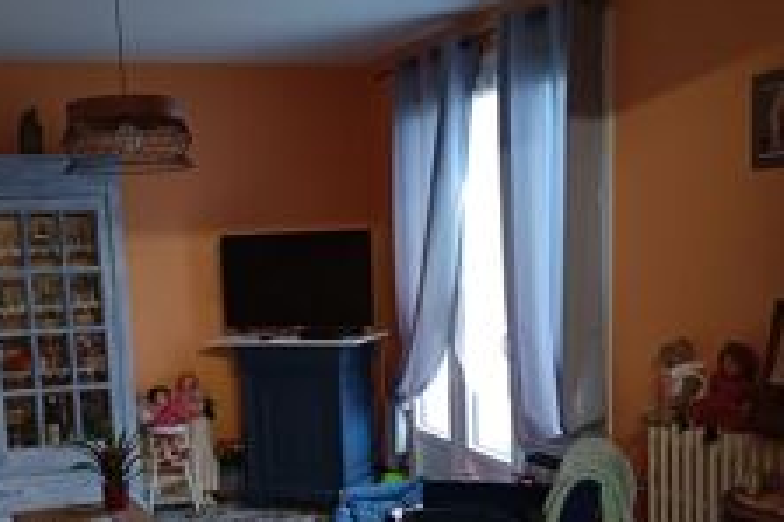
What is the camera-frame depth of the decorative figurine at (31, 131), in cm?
540.7
